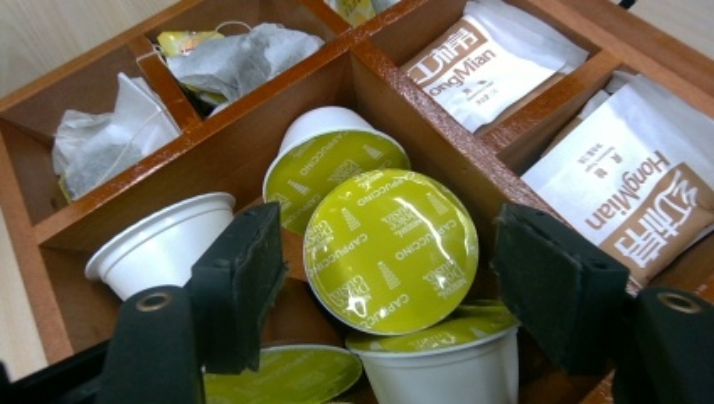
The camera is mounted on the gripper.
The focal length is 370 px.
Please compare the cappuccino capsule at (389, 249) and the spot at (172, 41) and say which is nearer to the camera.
The cappuccino capsule at (389, 249) is closer to the camera.
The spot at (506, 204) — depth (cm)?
Looks like 8.6 centimetres.
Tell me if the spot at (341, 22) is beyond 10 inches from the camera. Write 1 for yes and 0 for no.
0
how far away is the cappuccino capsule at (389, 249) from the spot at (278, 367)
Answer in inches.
They're about 1.7 inches apart.
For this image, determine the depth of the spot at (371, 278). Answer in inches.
Roughly 4.1 inches.
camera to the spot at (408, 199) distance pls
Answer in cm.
It's roughly 11.4 centimetres from the lens.
